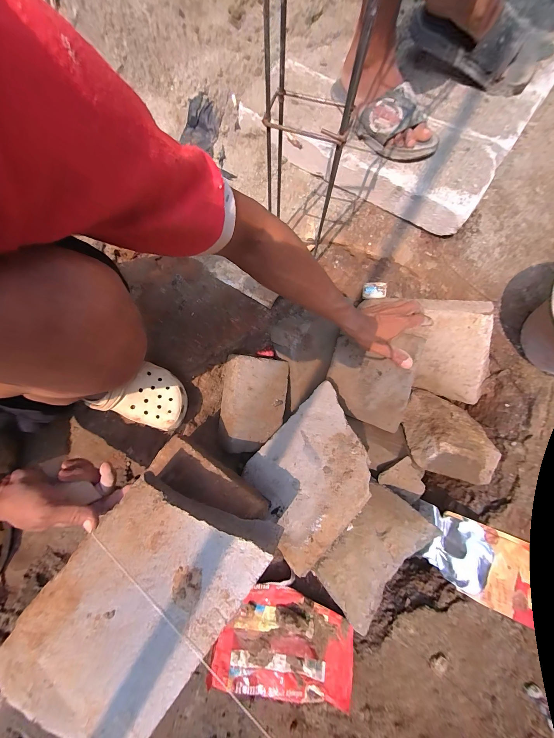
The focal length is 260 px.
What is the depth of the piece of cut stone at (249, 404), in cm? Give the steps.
Edges: (252, 356), (252, 452)
True size ≈ 21.3 cm
Size in the image = 452 − 356 = 96 px
Depth = focal length × true size ÷ size in the image = 260 × 21.3 ÷ 96 = 57.7 cm
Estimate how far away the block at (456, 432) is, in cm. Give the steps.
Edges: (402, 419), (499, 461)
True size ≈ 20.6 cm
Size in the image = √((499 − 402)² + (461 − 419)²) = 106 px
Depth = focal length × true size ÷ size in the image = 260 × 20.6 ÷ 106 = 50.5 cm
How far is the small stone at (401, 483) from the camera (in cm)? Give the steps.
Edges: (389, 467), (417, 501)
True size ≈ 8.2 cm
Size in the image = √((417 − 389)² + (501 − 467)²) = 44 px
Depth = focal length × true size ÷ size in the image = 260 × 8.2 ÷ 44 = 48.5 cm
